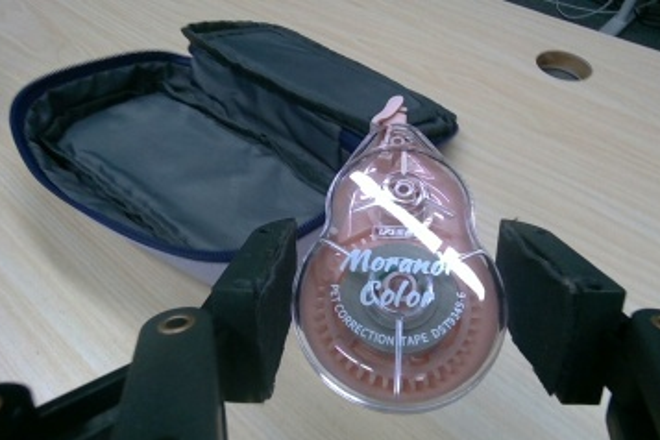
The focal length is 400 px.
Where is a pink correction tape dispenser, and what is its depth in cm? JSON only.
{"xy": [402, 318], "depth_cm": 7.9}
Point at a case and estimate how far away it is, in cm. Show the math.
Location: (191, 146)
Opposite edges: (70, 203), (379, 74)
Size in the image = √((379 − 70)² + (203 − 74)²) = 335 px
True size ≈ 22.4 cm
Distance = focal length × true size / size in the image = 400 × 22.4 / 335 = 26.7 cm
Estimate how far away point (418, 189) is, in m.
0.092
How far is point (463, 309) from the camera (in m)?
0.082
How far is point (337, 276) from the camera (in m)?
0.084
